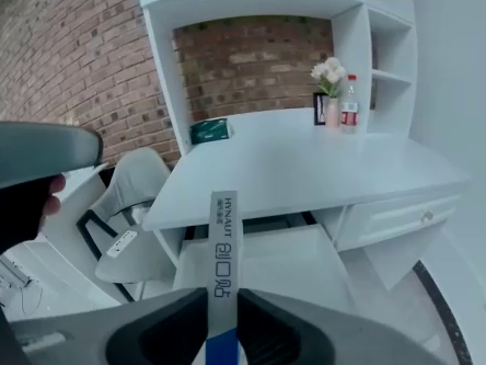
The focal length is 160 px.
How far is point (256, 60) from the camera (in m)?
0.606
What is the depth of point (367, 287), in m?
0.598
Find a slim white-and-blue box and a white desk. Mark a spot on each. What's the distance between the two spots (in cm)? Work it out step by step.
Slim white-and-blue box: pixel (221, 252), depth ≈ 10.8 cm
White desk: pixel (311, 171), depth ≈ 34.0 cm
Difference in the image plane ≈ 22.2 cm
Depth difference = 34.0 - 10.8 = 23.2 cm
Straight-line distance = sqrt(difference in the image plane^2 + depth difference^2) = sqrt(22.2^2 + 23.2^2) = 32.1 cm
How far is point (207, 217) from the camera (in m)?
0.273
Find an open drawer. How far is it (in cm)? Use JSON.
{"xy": [289, 264], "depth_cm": 38.6}
